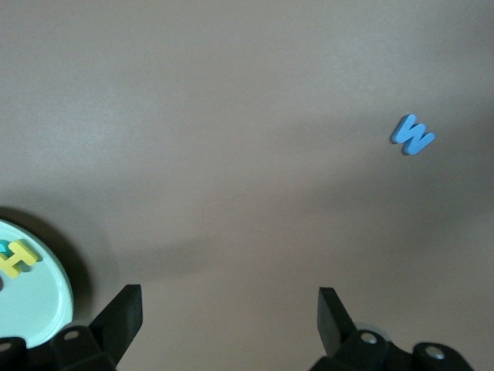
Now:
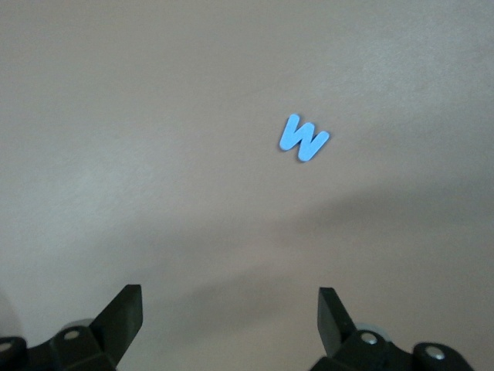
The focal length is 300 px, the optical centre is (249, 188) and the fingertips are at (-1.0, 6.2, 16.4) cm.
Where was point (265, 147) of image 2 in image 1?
[380, 138]
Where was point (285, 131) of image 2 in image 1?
[402, 127]
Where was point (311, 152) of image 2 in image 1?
[417, 148]
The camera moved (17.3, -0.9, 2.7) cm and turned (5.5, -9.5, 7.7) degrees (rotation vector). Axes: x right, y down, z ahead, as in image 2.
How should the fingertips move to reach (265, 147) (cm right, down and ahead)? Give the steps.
Same point in image 1: (380, 138)
Lens distortion: small
Without the rotation = (380, 138) rotated by (-5.5, 9.5, -7.7) degrees = (435, 142)
Shift in x = 435 - 265 = 170 px
Pixels from centre = 435 - 249 = 186 px
Depth = (focal length * move right - pixels from centre * move ahead) / shift = (300 * 17.3 - 186 * 2.7) / 170 = (5190 - 502.2) / 170 = 4687.8 / 170 = 27.6 cm
Right of the camera = (x - centre x) * depth / focal length = (265 - 249) * 27.6 / 300 = 1.5 cm
Down from the camera = (y - centre y) * depth / focal length = (147 - 188) * 27.6 / 300 = -3.8 cm
Offset = (right, down, depth) - fingertips = (1.5, -3.8, 27.6) - (-1.0, 6.2, 16.4) = (2.5, -10.0, 11.2) cm
Is that point where the fingertips would close? no
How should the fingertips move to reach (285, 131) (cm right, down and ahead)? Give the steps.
Same point in image 1: (402, 127)
Lens distortion: small
Without the rotation = (402, 127) rotated by (-5.5, 9.5, -7.7) degrees = (458, 127)
Shift in x = 458 - 285 = 173 px
Pixels from centre = 458 - 249 = 209 px
Depth = (focal length * move right - pixels from centre * move ahead) / shift = (300 * 17.3 - 209 * 2.7) / 173 = (5190 - 564.3) / 173 = 4625.7 / 173 = 26.7 cm
Right of the camera = (x - centre x) * depth / focal length = (285 - 249) * 26.7 / 300 = 3.2 cm
Down from the camera = (y - centre y) * depth / focal length = (131 - 188) * 26.7 / 300 = -5.1 cm
Offset = (right, down, depth) - fingertips = (3.2, -5.1, 26.7) - (-1.0, 6.2, 16.4) = (4.2, -11.3, 10.3) cm
Is that point where the fingertips would close? no
